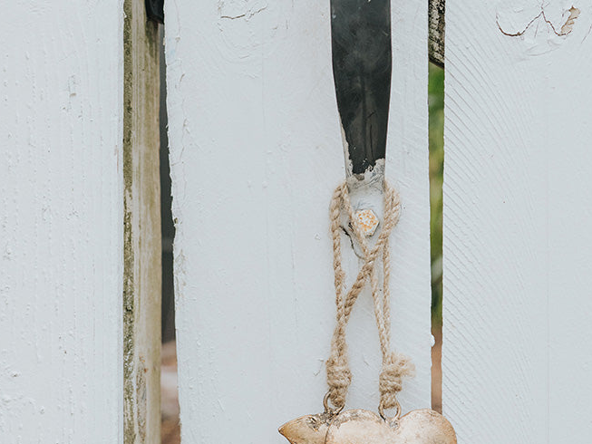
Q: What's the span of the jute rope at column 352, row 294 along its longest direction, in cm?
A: My estimate is 12.7 cm.
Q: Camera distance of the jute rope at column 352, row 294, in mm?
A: About 710 mm from the camera.
